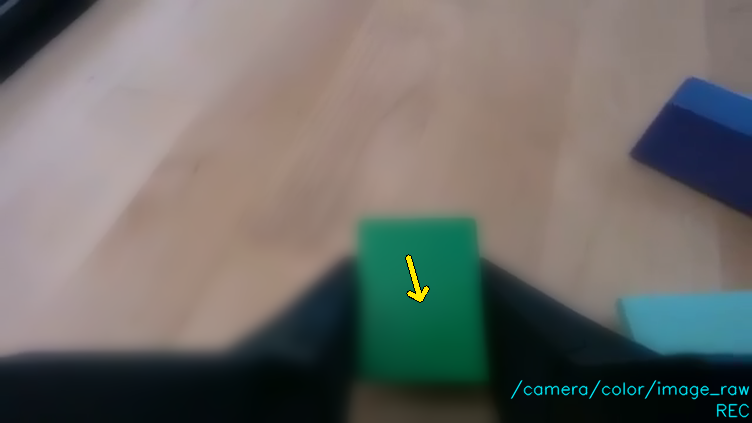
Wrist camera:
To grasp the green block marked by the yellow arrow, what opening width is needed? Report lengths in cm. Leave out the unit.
2.7
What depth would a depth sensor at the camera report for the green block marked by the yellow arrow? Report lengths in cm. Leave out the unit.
8.5
